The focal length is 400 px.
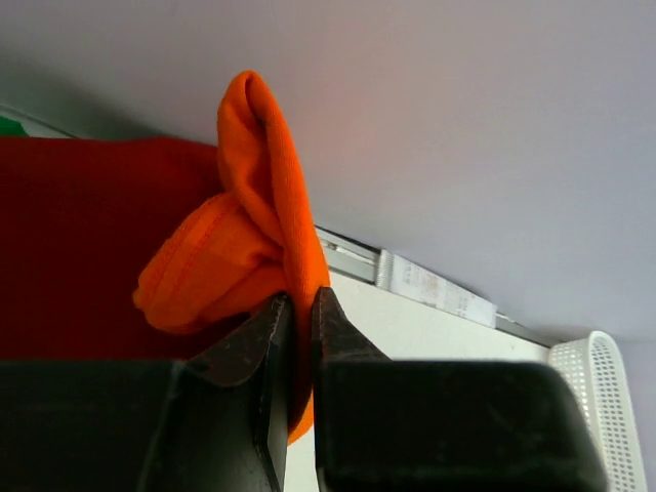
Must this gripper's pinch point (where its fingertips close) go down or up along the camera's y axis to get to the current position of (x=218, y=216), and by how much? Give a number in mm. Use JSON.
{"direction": "up", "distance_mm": 28}

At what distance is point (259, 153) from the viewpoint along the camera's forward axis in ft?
0.45

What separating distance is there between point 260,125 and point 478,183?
0.27 metres

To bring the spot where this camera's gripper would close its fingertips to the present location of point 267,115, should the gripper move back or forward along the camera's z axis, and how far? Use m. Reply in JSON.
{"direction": "back", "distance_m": 0.019}

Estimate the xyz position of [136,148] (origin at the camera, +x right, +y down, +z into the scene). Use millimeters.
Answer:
(-123, -68, 269)

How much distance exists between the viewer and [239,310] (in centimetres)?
14.4

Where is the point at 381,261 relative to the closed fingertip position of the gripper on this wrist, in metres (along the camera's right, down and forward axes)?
(0.085, -0.001, 0.373)

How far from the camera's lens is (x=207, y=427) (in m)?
0.05

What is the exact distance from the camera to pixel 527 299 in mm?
682

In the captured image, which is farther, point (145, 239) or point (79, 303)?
point (145, 239)

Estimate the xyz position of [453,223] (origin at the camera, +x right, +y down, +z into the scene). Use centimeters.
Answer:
(14.4, -2.8, 43.4)

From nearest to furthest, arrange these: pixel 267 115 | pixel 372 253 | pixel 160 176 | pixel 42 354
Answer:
pixel 267 115
pixel 42 354
pixel 160 176
pixel 372 253

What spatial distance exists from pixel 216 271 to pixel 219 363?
0.07 meters

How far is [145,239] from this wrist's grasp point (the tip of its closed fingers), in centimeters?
14.9

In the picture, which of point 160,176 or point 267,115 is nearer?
point 267,115

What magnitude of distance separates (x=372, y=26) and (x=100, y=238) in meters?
0.19

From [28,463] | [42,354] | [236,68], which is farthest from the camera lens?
[236,68]

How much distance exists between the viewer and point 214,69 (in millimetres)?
245

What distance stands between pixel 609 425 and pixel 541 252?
2.081ft

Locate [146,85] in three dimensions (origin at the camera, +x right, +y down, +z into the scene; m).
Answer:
(-0.115, -0.109, 0.264)

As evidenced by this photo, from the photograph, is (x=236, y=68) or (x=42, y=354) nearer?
(x=42, y=354)

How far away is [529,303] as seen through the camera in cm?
70.3

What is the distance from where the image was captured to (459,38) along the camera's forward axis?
210 millimetres

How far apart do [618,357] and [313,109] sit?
0.94 m

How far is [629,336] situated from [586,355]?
23.3 centimetres

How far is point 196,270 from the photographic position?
0.464 feet

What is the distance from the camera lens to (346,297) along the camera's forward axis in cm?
45.3
